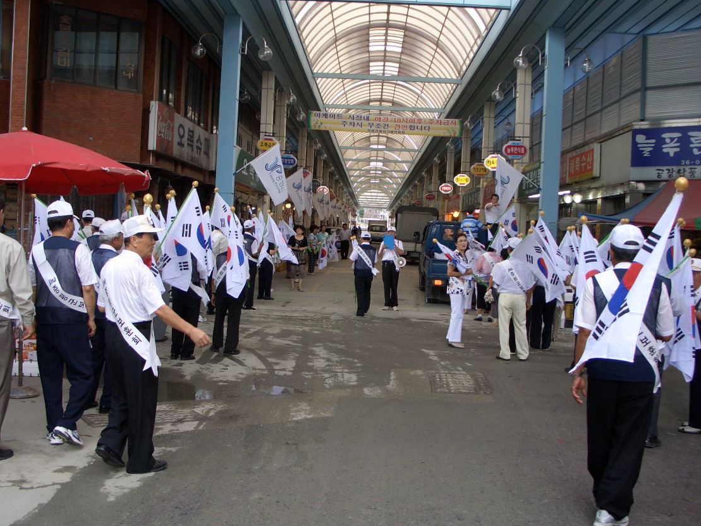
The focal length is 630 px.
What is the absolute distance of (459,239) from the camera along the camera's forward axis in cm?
1009

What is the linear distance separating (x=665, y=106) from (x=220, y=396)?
46.5ft

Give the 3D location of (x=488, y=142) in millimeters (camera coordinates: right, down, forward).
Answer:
(5655, -4943, 25652)

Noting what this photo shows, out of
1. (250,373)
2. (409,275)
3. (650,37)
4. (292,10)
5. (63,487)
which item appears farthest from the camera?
(409,275)

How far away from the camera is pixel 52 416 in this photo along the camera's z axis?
16.4 feet

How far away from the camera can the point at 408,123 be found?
913 inches

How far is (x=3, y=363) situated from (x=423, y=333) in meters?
7.68

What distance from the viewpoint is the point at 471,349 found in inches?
389

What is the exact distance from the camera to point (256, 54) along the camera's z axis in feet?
67.2

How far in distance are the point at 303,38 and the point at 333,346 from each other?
51.2 feet

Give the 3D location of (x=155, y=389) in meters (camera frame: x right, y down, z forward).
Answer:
(-1.40, 0.91, 4.50)

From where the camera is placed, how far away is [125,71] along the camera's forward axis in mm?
15946

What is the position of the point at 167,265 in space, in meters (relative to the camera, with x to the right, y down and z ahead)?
(-2.36, 0.03, 8.07)

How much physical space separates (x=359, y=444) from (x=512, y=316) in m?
4.48

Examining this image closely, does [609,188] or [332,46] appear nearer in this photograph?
[609,188]

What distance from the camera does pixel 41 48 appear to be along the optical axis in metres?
15.1

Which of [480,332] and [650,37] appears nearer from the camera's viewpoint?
[480,332]

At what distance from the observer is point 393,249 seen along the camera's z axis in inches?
542

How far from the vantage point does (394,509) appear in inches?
159

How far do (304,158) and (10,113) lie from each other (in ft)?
61.8

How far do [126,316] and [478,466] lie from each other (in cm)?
287

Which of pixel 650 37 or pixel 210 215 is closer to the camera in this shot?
pixel 210 215

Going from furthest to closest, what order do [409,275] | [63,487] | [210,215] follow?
[409,275]
[210,215]
[63,487]
